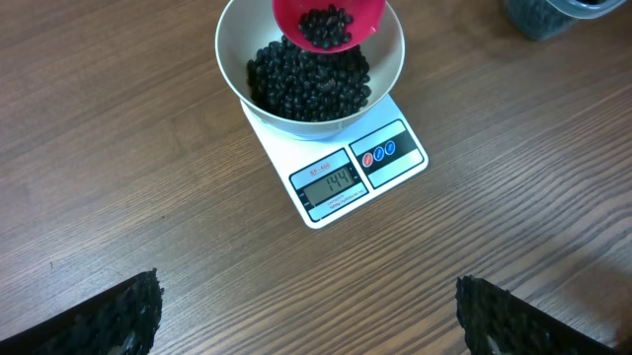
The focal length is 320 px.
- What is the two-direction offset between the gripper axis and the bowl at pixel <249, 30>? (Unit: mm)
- Left 68 mm, up 65 mm
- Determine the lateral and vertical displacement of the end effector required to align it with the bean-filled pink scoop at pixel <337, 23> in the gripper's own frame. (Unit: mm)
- Right 17 mm, up 71 mm
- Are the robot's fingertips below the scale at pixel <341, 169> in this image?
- Yes
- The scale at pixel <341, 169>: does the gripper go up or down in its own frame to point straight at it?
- Down
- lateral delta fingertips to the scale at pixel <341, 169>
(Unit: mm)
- Right 25 mm
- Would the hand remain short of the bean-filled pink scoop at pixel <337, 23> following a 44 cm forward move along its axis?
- No
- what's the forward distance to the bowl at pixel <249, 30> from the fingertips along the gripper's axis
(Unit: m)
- Around 0.279 m
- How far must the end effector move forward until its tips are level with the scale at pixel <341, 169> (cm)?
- Around 23.5 cm
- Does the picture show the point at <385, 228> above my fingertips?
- Yes
